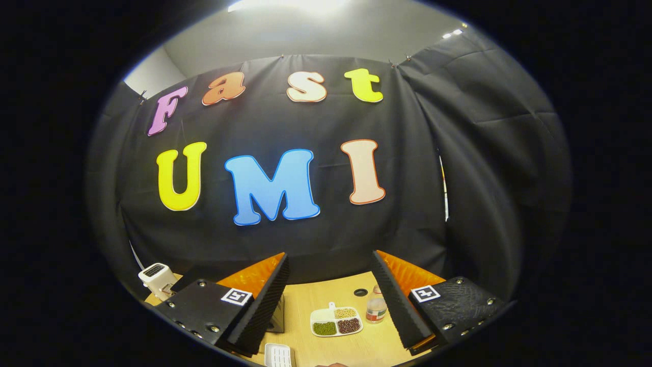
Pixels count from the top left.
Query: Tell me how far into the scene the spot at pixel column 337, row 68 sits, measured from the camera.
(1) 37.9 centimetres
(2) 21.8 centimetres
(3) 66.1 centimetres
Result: (3) 66.1 centimetres
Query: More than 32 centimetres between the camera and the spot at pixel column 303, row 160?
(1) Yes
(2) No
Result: (1) Yes
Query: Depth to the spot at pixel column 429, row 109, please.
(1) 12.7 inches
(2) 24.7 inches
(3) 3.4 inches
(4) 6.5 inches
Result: (2) 24.7 inches
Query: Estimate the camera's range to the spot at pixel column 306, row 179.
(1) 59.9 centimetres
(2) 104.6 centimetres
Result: (1) 59.9 centimetres
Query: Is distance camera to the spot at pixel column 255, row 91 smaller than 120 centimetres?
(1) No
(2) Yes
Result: (2) Yes
